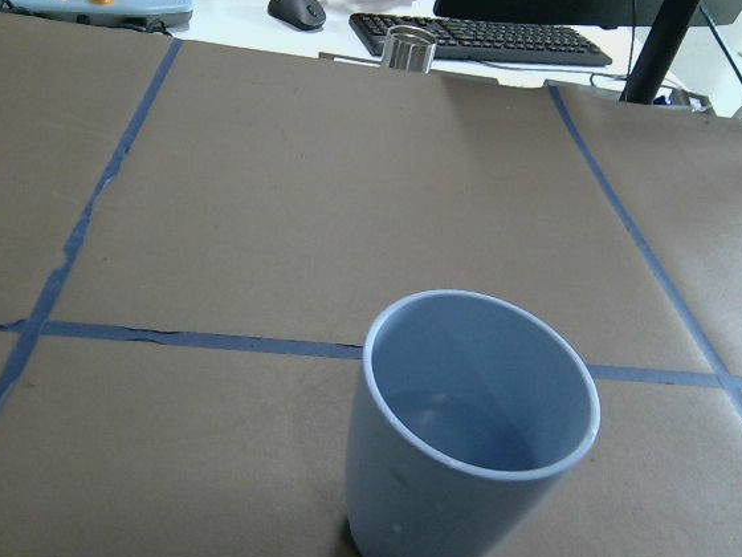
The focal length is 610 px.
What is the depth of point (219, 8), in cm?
97.3
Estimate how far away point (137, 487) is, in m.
0.263
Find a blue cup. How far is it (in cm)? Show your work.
Pixel: (477, 407)
Endpoints: (349, 525), (542, 322)
Size in the image = √((542 − 349)² + (525 − 322)²) = 280 px
Real size ≈ 11.0 cm
Distance from the camera = focal length × real size / size in the image = 610 × 11.0 / 280 = 24.0 cm
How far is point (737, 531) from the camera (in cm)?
29.4
